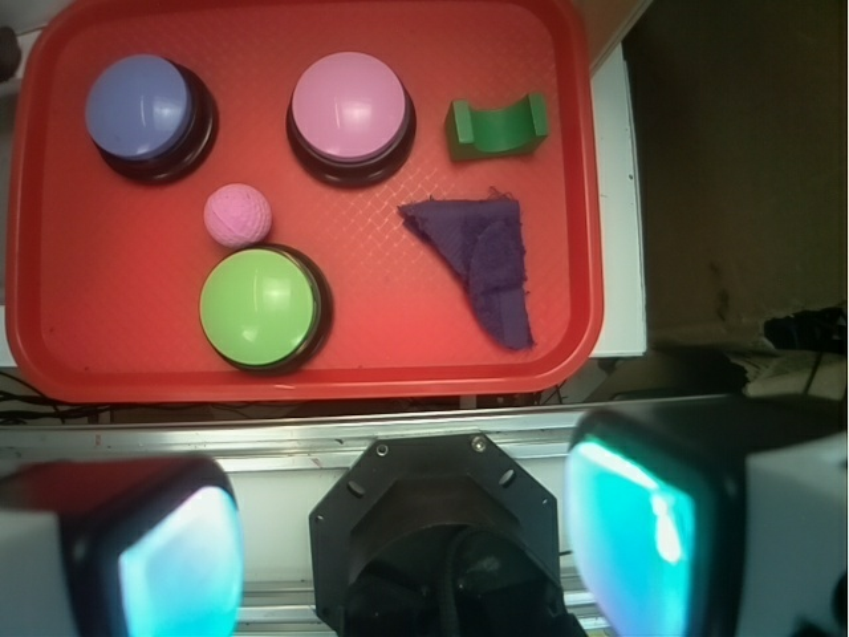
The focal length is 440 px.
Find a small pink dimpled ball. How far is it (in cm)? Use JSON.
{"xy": [240, 216], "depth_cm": 25.6}
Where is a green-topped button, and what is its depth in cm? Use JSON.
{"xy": [261, 305], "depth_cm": 25.8}
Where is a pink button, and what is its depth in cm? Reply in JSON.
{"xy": [348, 108], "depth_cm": 26.0}
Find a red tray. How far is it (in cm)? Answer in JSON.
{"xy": [80, 360], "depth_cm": 28.9}
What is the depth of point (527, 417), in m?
0.273
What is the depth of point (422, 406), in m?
0.287
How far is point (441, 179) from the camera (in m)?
0.294
